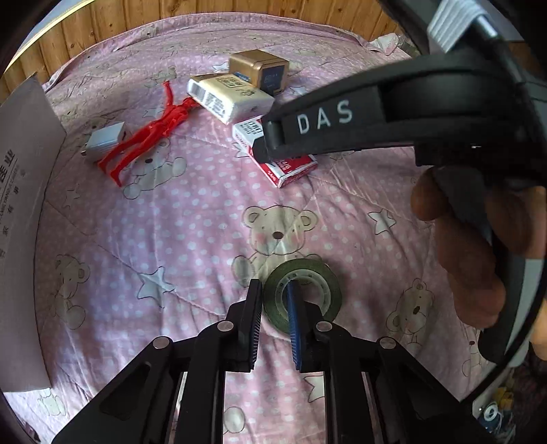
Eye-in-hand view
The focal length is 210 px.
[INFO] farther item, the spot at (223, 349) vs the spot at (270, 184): The spot at (270, 184)
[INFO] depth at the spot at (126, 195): 14 centimetres
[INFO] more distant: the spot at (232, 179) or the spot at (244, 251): The spot at (232, 179)
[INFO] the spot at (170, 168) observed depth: 15 centimetres
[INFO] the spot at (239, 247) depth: 14 centimetres
